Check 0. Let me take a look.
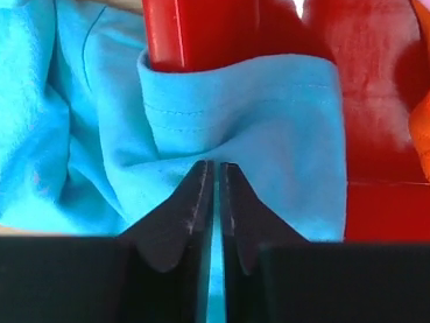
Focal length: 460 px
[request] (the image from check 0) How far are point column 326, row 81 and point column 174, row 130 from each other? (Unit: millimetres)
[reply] The distance is about 59 millimeters.
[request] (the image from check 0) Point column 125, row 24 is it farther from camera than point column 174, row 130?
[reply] yes
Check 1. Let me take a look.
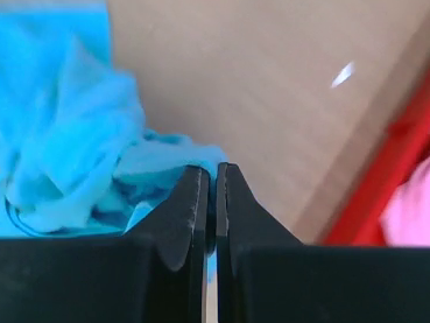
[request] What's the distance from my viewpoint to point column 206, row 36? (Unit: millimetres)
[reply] Looks like 443 millimeters.
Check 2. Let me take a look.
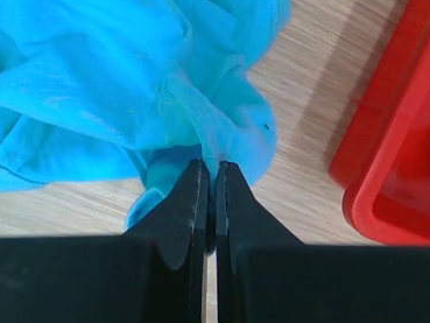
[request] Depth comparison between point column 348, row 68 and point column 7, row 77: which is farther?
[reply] My answer is point column 348, row 68.
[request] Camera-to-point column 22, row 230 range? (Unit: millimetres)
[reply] Maybe 316 millimeters.
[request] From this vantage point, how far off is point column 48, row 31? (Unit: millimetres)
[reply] The depth is 266 millimeters.
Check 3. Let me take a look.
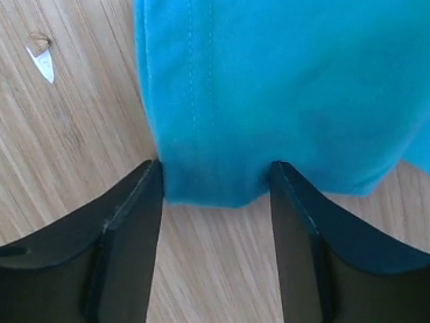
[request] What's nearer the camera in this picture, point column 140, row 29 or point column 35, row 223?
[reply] Point column 140, row 29 is closer.
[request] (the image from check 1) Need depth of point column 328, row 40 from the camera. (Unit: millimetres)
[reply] Around 478 millimeters.
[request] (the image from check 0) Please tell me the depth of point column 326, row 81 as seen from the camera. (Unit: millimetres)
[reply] About 162 millimeters from the camera.
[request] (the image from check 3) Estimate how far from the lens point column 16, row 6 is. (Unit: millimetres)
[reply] Point column 16, row 6 sits about 126 millimeters away.
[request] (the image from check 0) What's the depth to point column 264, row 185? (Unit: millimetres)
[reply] Roughly 148 millimeters from the viewpoint.
